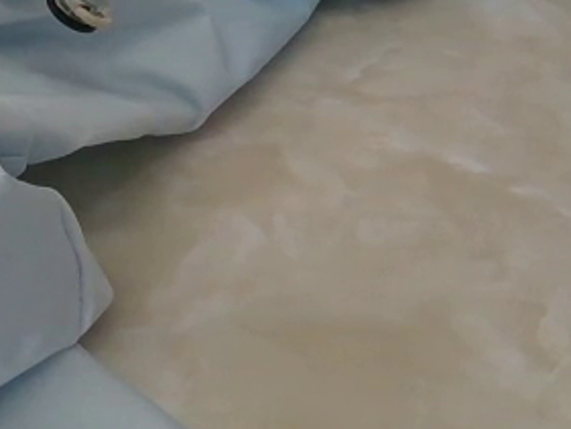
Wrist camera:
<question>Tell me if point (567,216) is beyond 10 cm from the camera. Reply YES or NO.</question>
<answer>YES</answer>
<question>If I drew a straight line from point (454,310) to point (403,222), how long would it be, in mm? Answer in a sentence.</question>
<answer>The Euclidean distance from point (454,310) to point (403,222) measures 32 mm.</answer>
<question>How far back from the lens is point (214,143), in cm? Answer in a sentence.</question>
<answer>Point (214,143) sits 25.8 cm from the camera.</answer>
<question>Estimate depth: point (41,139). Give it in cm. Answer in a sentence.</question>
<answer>In camera coordinates, point (41,139) has a depth of 20.6 cm.</answer>
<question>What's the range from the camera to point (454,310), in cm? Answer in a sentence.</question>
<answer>From the lens, point (454,310) is about 22.0 cm away.</answer>
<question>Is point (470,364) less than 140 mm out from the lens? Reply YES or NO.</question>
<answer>NO</answer>
